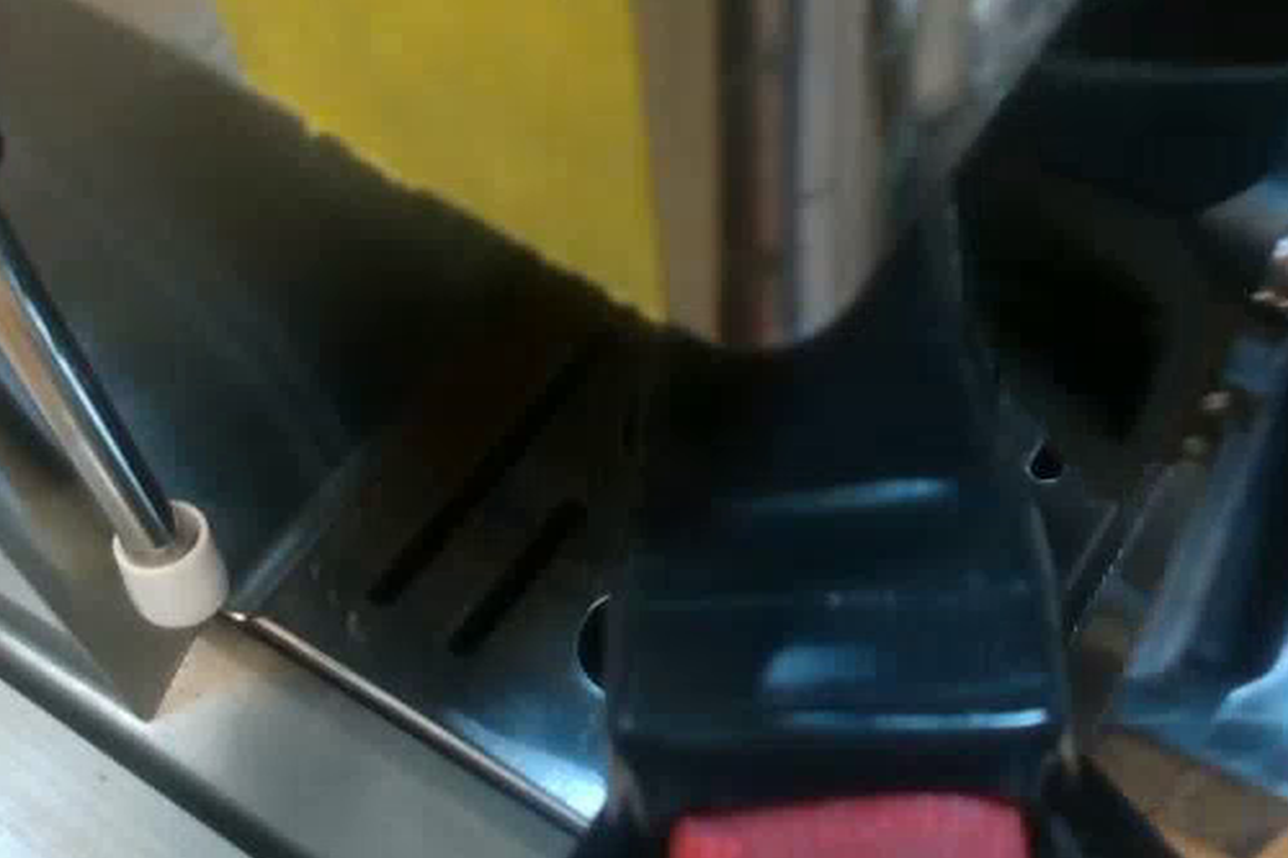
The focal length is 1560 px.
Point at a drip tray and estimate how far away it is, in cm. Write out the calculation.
Position in the image: (439, 588)
Edge pixels: (410, 725), (635, 370)
Apparent size = √((635 − 410)² + (725 − 370)²) = 420 px
True size ≈ 7.3 cm
Depth = focal length × true size ÷ apparent size = 1560 × 7.3 ÷ 420 = 27.1 cm
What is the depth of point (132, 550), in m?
0.210
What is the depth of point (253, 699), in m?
0.244
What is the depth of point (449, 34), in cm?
6.4
